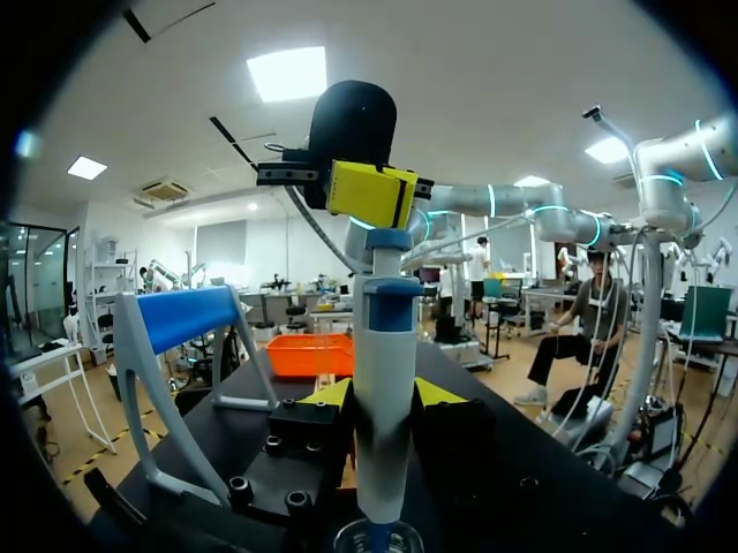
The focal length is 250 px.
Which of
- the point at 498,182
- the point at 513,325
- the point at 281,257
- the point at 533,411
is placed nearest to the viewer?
the point at 533,411

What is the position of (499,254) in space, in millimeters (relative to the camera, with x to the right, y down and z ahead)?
(3049, -888, 5729)

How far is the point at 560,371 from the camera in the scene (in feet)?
6.843

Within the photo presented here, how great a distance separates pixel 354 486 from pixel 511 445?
0.836 feet

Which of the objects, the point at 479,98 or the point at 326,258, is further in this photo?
the point at 326,258

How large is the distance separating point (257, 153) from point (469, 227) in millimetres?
5128

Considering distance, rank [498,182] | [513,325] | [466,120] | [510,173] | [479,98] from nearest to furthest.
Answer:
[479,98], [466,120], [510,173], [498,182], [513,325]

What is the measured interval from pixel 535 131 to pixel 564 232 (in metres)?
2.445

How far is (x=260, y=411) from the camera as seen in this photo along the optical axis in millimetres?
427

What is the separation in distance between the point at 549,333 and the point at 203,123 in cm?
559.2

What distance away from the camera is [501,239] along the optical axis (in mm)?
5729

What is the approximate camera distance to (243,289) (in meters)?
4.989

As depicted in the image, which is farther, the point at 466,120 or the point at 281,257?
the point at 281,257

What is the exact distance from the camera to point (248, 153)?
239.0 cm

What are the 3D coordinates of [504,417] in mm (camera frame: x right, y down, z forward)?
(241, 252, 386)

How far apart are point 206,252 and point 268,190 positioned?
9.369 feet

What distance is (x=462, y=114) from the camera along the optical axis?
192.6 centimetres

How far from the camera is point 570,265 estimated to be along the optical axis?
307.2 centimetres

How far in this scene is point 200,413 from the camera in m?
0.371

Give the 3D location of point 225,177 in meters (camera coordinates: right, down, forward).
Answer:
(-2.366, -1.687, 2.899)

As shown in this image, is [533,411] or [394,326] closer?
[394,326]

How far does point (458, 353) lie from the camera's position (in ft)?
7.610

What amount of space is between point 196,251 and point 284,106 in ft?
16.630
